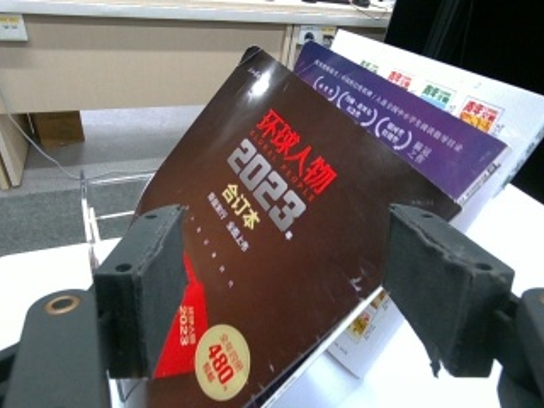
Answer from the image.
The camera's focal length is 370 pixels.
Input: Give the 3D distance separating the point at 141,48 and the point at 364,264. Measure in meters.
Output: 1.413 m
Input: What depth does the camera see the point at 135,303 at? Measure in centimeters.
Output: 6.8 cm
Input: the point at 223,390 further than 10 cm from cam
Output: Yes
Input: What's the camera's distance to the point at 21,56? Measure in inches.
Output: 47.9 in
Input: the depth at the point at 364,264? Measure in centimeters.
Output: 19.9 cm
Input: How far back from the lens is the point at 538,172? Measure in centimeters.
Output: 126.2 cm
